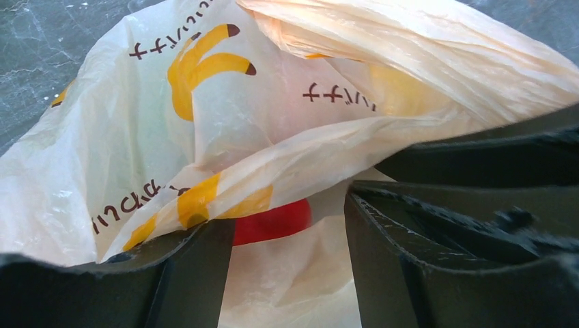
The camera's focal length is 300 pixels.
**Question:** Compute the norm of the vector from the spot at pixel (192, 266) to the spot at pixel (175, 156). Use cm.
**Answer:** 9.2 cm.

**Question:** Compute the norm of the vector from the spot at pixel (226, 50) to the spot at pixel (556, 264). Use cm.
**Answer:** 14.6 cm.

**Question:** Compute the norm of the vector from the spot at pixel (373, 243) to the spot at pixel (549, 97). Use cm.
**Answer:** 8.9 cm.

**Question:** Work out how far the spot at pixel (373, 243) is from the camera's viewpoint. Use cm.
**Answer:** 9.6 cm.

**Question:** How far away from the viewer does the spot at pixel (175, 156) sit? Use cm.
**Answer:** 16.1 cm.

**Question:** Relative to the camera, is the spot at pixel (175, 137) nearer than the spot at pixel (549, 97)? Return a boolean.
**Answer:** False

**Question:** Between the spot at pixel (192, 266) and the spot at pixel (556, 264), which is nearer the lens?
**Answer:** The spot at pixel (556, 264).

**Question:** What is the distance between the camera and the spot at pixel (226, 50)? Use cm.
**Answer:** 14.6 cm.

